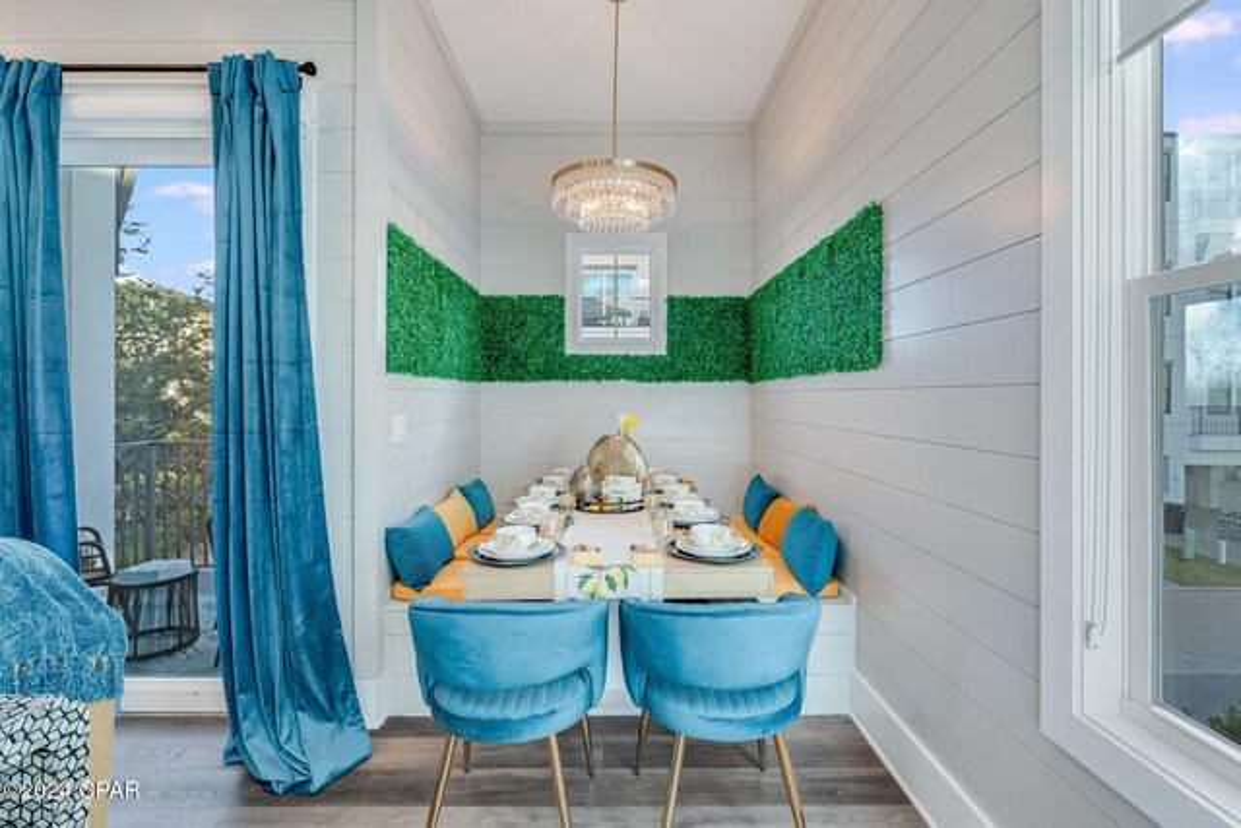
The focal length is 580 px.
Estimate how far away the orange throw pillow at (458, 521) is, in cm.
307.3
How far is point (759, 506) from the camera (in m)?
3.52
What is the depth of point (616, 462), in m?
2.98
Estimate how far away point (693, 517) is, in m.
2.37
